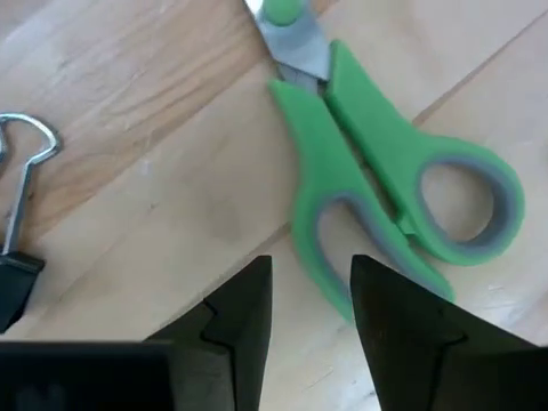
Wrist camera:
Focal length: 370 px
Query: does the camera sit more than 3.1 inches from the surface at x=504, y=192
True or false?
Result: true
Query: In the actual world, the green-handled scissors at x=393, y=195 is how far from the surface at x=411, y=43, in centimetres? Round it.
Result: approx. 5 centimetres
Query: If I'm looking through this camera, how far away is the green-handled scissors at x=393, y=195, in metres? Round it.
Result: approx. 0.12 metres
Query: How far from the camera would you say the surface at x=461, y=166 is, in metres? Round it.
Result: approx. 0.12 metres
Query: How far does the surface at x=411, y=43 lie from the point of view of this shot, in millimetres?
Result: approx. 114 millimetres
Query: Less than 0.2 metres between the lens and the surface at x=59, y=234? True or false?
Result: true
